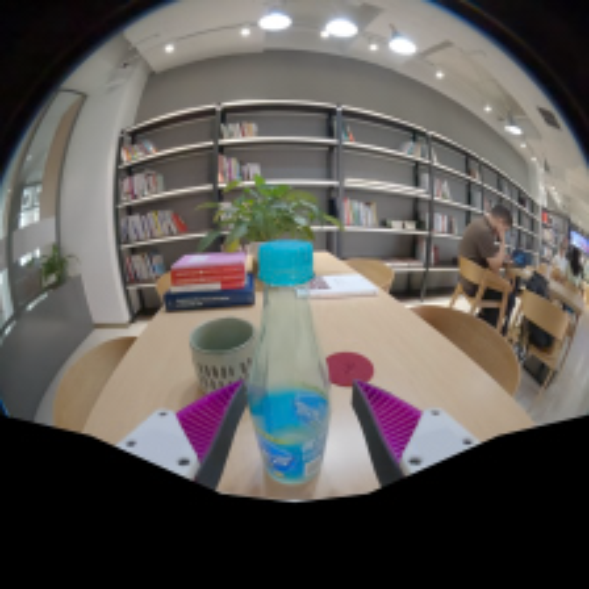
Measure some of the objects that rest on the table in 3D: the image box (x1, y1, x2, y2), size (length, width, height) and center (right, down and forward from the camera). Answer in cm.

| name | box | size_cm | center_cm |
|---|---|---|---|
| plastic bottle | [247, 239, 331, 484] | [5.4, 3.4, 23.1] | [-0.4, 8.9, 14.8] |

